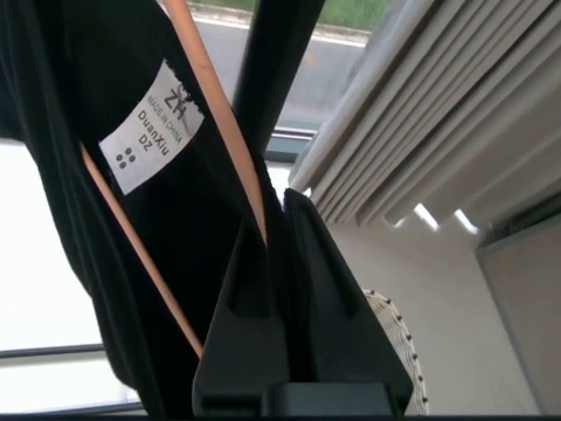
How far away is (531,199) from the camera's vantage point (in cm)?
127.5

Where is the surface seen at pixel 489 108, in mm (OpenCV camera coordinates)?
(494, -243, 941)

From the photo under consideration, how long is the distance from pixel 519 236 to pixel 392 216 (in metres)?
0.392

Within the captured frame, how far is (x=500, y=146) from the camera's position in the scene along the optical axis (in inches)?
44.14

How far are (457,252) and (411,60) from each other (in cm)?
77.8

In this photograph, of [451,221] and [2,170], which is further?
[451,221]

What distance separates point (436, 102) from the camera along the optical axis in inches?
35.56

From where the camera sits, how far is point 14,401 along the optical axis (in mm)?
793

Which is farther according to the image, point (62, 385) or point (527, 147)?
point (527, 147)

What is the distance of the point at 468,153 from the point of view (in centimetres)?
108.1

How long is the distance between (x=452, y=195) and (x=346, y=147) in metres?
0.475

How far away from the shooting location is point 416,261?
50.90 inches

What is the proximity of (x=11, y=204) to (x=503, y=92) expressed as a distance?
126.7cm

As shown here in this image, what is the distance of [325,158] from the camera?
3.456 feet

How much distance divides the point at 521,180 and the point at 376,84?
64.1 centimetres

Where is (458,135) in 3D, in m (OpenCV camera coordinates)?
(0.449, -0.191, 0.998)

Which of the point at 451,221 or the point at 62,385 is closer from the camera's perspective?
the point at 62,385

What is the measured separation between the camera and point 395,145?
98.2 cm

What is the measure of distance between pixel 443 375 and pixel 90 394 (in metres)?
0.972

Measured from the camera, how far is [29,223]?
957 mm

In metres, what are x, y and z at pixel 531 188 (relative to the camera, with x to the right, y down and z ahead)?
(0.750, -0.065, 1.200)
